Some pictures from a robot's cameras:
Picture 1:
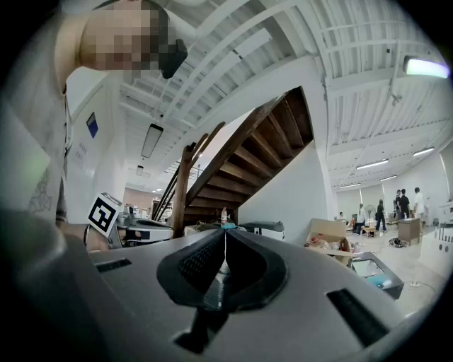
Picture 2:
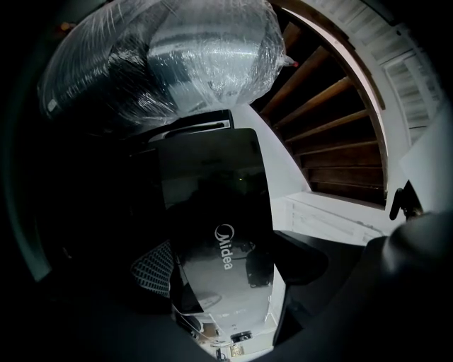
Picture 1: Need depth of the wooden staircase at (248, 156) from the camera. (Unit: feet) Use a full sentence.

The camera is separated from the wooden staircase at (248, 156) by 4.6 ft.

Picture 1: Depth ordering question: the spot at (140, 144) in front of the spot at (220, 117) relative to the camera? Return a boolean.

False

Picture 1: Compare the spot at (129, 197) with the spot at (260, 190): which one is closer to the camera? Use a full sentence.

Between the spot at (129, 197) and the spot at (260, 190), the lens is nearest to the spot at (260, 190).

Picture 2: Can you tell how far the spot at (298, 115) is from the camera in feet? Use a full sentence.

The spot at (298, 115) lies at roughly 3.2 ft from the camera.

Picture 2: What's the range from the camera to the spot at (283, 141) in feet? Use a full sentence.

The spot at (283, 141) has a depth from the camera of 4.8 ft.

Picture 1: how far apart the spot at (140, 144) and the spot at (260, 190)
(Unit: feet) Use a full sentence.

Measured in 3D, the distance from the spot at (140, 144) to the spot at (260, 190) is 9.6 ft.

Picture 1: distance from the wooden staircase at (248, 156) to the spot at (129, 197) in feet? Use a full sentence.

The Euclidean distance from the wooden staircase at (248, 156) to the spot at (129, 197) measures 23.3 ft.

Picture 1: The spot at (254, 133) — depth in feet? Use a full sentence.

Relative to the camera, the spot at (254, 133) sits at a depth of 3.8 ft.

